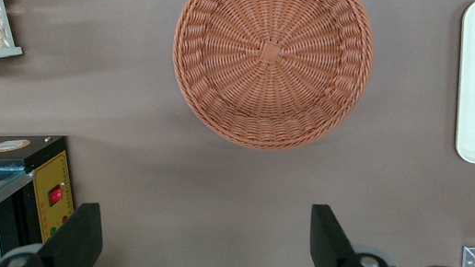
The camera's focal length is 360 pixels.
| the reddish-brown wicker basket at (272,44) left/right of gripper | Right. |
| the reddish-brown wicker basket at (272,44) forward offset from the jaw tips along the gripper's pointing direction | 42 cm. |
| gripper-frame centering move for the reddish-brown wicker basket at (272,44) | 7 cm to the right and 6 cm up. |
